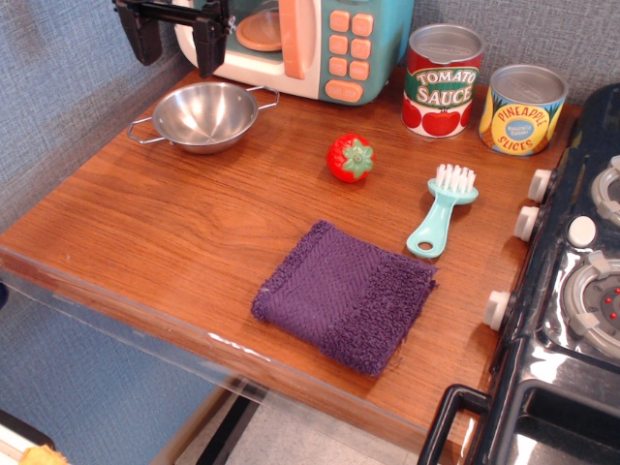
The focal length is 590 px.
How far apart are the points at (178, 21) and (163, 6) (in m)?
0.018
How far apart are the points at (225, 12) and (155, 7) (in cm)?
6.0
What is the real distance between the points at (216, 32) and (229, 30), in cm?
1.0
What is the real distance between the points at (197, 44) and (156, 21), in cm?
6.0
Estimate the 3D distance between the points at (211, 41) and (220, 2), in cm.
2.8
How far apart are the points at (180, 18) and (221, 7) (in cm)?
3.8
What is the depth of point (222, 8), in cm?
42.5
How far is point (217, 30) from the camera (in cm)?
43.7
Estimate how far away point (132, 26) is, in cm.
45.3
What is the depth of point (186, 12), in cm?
44.0
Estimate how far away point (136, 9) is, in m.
0.447
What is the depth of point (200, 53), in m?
0.446
